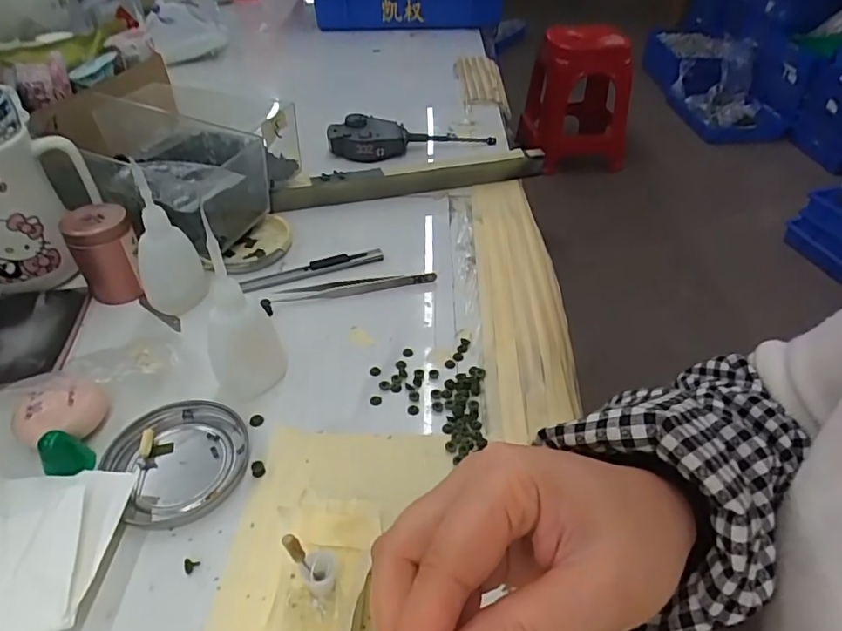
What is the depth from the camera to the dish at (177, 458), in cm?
31.3
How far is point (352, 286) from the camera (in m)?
0.425
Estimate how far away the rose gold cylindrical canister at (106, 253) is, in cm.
41.3
